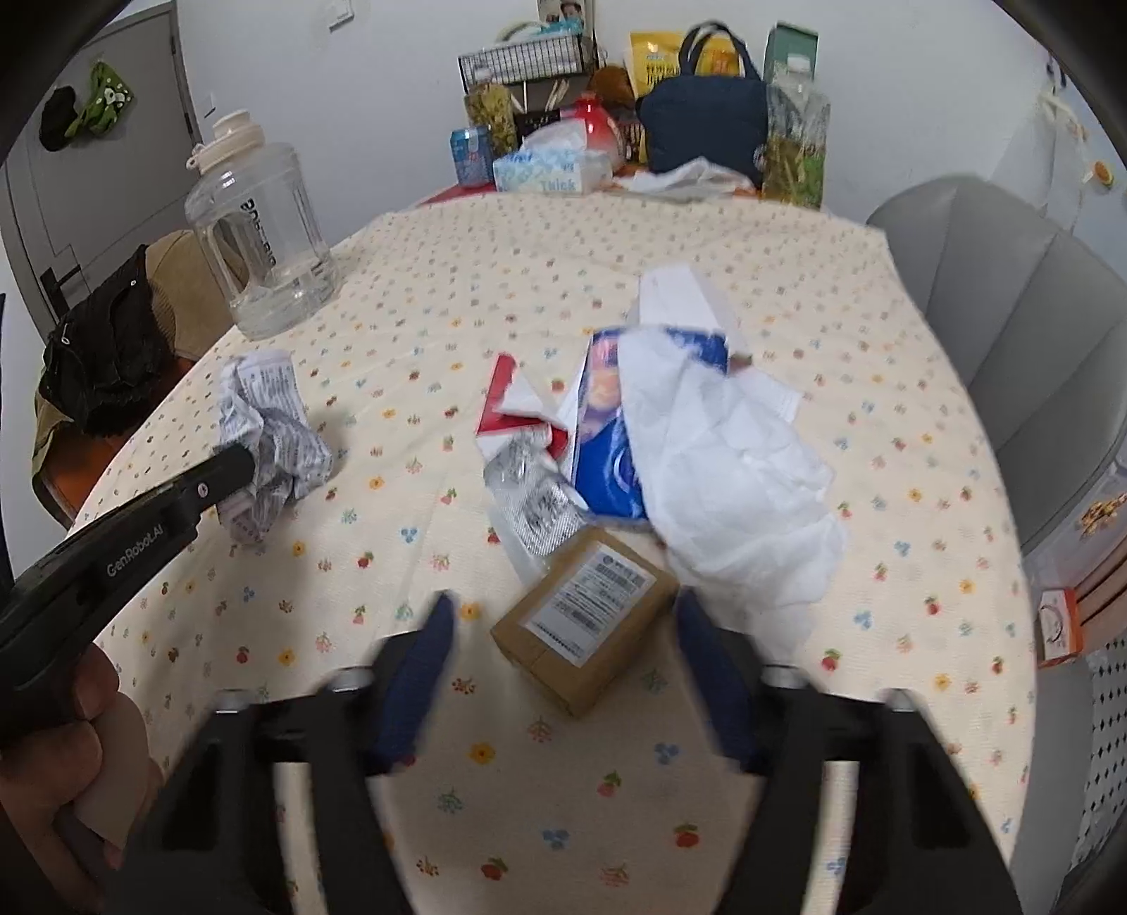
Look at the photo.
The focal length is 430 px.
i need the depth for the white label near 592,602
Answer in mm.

About 112 millimetres

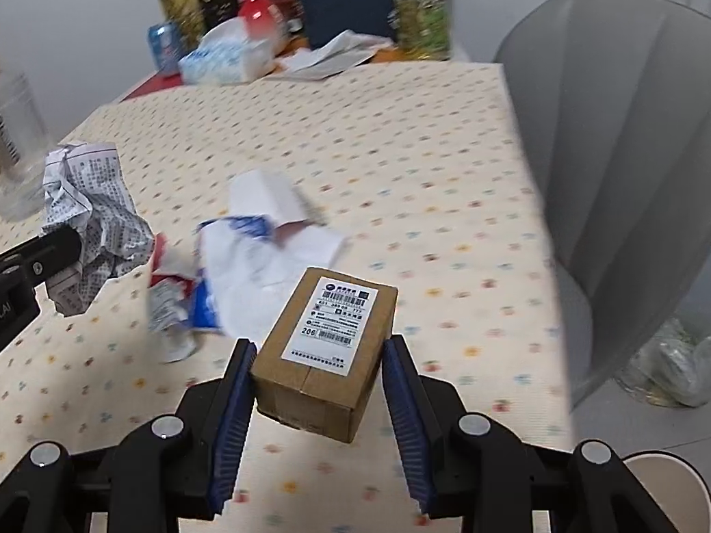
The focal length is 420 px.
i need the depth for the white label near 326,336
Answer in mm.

About 117 millimetres

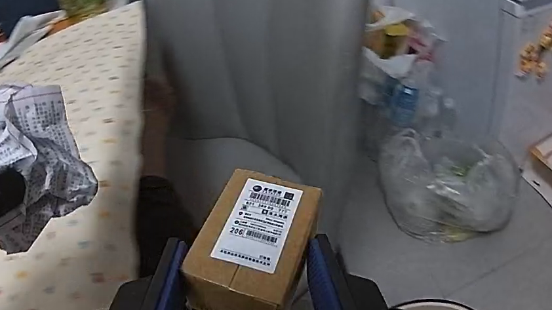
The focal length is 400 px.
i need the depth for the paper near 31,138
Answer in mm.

About 186 millimetres

